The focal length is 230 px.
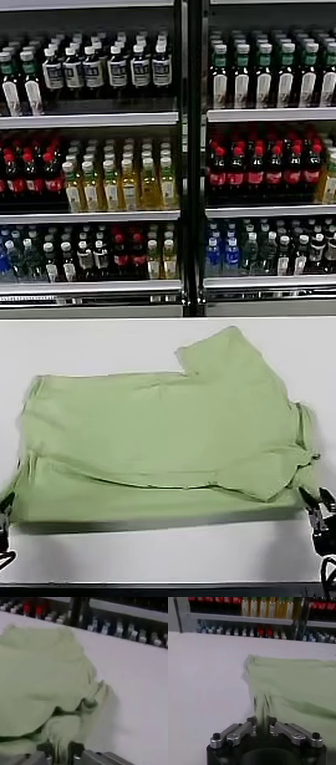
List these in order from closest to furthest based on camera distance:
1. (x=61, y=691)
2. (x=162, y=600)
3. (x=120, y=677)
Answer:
(x=61, y=691) < (x=120, y=677) < (x=162, y=600)

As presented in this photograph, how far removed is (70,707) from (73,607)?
1001 mm

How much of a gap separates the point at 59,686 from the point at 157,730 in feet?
0.533

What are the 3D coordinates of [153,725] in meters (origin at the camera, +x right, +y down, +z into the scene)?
(0.105, 0.069, 0.368)

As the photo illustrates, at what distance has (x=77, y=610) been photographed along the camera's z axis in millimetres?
1242

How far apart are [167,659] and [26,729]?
16.15 inches

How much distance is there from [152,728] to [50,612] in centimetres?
128.9

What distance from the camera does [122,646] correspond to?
0.595 metres

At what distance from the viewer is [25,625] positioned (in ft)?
1.927

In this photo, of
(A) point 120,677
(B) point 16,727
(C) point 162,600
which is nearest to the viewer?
(B) point 16,727

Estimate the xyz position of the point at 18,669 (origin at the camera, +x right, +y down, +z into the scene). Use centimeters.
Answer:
(-11.6, -2.0, 39.9)

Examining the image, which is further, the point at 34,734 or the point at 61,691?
the point at 61,691

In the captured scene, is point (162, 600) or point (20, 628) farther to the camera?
point (162, 600)

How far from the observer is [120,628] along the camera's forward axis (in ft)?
4.513

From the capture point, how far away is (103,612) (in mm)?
1543

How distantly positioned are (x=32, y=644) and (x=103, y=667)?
0.159 m

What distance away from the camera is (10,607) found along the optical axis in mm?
1458

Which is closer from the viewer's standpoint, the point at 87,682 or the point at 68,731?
the point at 68,731

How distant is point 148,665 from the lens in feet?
1.746

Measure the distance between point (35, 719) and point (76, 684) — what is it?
0.113 m

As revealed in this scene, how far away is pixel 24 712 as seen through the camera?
1.013 feet

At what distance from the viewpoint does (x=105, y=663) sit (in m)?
0.502

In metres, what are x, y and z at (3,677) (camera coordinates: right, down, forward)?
(-0.133, -0.005, 0.372)
